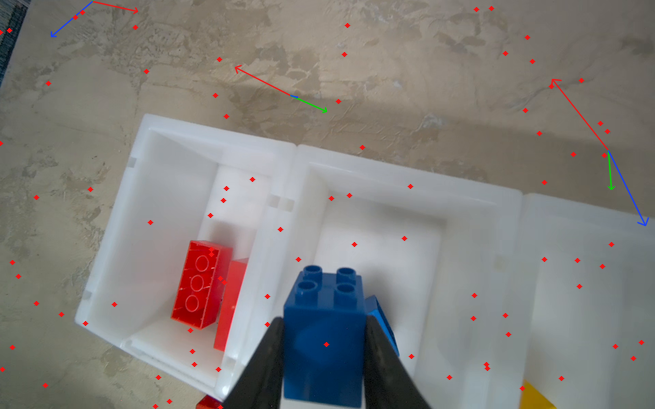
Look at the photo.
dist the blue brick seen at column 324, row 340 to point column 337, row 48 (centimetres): 24.5
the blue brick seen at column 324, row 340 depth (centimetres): 8.3
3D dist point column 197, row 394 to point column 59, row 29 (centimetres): 48.5
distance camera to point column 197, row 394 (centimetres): 21.1
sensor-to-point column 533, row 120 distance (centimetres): 18.9
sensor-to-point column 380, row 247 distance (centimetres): 19.5
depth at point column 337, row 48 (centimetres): 23.4
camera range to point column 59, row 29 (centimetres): 32.5
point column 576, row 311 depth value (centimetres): 16.3
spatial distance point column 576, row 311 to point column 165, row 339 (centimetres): 31.1
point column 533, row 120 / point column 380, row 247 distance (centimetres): 15.9
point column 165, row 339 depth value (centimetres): 18.7
